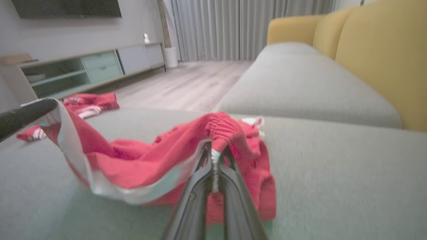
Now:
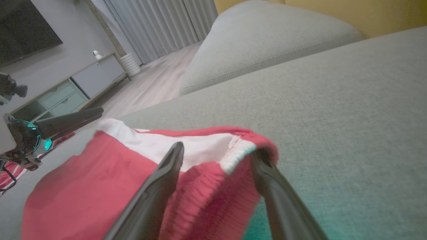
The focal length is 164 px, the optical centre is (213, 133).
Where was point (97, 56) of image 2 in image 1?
[146, 40]
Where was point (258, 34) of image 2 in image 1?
[308, 84]
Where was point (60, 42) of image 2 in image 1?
[119, 16]
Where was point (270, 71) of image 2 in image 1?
[320, 127]
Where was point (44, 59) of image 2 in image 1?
[100, 25]
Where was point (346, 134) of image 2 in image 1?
[384, 212]
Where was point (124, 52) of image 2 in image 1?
[170, 45]
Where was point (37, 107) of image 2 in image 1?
[78, 64]
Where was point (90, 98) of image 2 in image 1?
[125, 74]
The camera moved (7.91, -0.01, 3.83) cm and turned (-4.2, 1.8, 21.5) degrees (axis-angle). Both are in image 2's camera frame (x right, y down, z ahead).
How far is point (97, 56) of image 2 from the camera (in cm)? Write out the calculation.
Same point in image 1: (146, 40)
Lens distortion: small
Corrected for the turn = (146, 40) rotated by (4.2, -1.8, -21.5) degrees = (104, 56)
Disparity in x = 104 - 97 = 7 px, too small to triangulate
Estimated depth ~ 249.6 cm
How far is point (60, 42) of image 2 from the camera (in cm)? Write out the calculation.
Same point in image 1: (119, 16)
Lens distortion: too large to triangulate
Estimated depth ~ 208.0 cm
